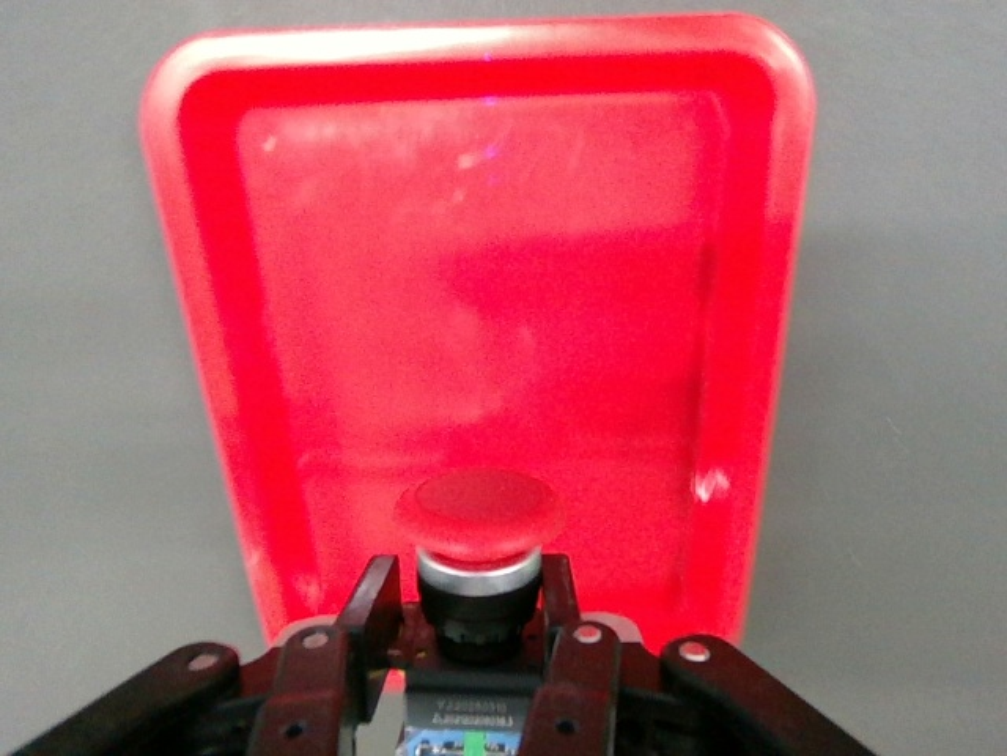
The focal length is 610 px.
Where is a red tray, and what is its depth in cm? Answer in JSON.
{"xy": [474, 284], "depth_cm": 29.4}
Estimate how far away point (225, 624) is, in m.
0.377
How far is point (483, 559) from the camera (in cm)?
12.8
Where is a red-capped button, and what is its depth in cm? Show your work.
Position in the image: (475, 528)
Opposite edges: (395, 515), (559, 515)
Apparent span = 559 - 395 = 164 px
Physical span ≈ 3.6 cm
Distance = focal length * physical span / apparent span = 610 * 3.6 / 164 = 13.4 cm
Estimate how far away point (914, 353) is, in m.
0.311
